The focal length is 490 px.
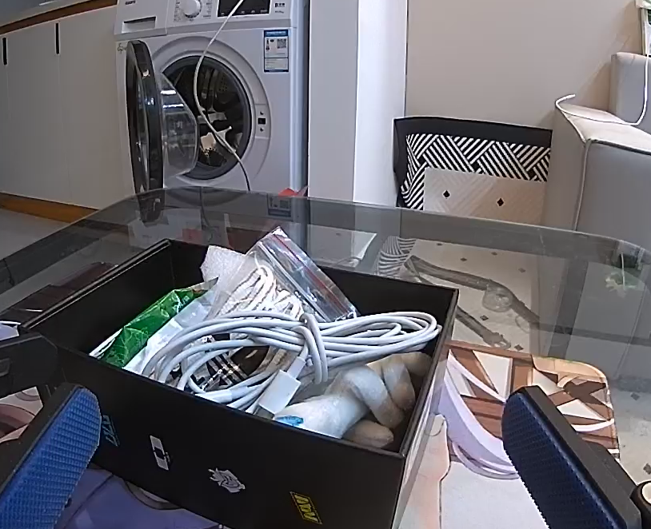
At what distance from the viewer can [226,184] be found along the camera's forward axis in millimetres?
1331

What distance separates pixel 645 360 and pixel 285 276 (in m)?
0.286

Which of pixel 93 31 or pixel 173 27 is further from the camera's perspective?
pixel 93 31

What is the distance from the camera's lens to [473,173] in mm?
1618

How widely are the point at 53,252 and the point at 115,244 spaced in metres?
0.070

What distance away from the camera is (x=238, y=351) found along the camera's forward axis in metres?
0.216

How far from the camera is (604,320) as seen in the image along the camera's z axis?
0.388 meters

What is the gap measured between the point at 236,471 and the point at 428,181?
160.4 centimetres

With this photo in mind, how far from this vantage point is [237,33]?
45.06 inches

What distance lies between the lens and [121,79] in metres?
1.306

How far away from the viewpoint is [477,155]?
1.585 meters

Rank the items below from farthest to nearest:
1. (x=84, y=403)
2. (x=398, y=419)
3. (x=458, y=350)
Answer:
(x=458, y=350) > (x=398, y=419) > (x=84, y=403)

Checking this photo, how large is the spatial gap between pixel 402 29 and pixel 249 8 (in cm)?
58.2

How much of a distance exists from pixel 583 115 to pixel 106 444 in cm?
125.6

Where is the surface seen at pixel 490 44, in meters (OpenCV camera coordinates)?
(0.550, -0.719, 1.437)

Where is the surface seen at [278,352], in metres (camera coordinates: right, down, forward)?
(-0.020, 0.039, 0.214)

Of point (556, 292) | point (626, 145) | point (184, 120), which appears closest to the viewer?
point (556, 292)

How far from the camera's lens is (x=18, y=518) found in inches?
2.36

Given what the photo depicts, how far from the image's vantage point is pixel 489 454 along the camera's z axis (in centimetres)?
23.0

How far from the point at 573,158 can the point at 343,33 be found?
60.9 centimetres

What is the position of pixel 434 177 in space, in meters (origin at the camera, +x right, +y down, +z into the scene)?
(0.381, -0.300, 1.666)

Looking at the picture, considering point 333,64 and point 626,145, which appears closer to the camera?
point 626,145

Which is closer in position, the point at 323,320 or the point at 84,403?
the point at 84,403
